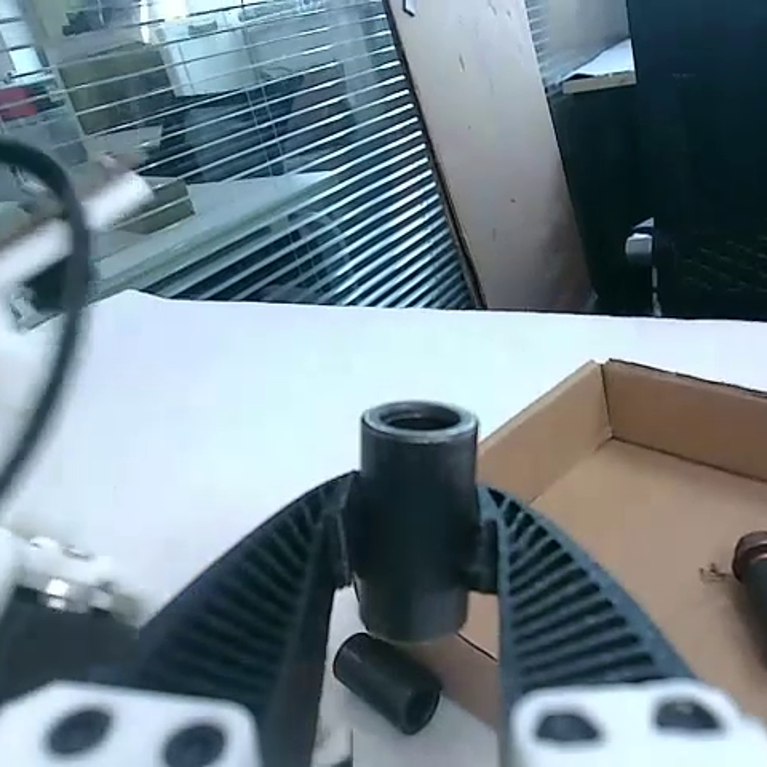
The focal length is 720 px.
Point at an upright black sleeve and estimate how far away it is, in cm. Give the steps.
Pixel: (416, 553)
Endpoints: (410, 640), (425, 401)
Size in the image = √((425 - 410)² + (640 - 401)²) = 239 px
True size ≈ 3.9 cm
Distance = focal length × true size / size in the image = 720 × 3.9 / 239 = 11.7 cm
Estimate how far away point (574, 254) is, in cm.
145.6
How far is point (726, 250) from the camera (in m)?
0.73
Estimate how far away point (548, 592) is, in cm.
9.8
